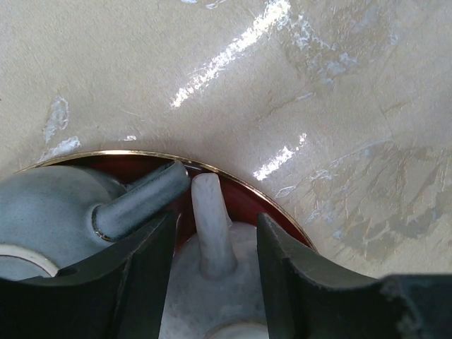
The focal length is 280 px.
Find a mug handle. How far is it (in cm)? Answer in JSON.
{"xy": [210, 212], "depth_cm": 13.9}
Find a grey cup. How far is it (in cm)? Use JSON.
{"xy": [49, 208], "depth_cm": 11.8}
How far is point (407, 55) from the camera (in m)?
0.195
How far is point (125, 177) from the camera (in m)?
0.183
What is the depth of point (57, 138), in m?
0.188
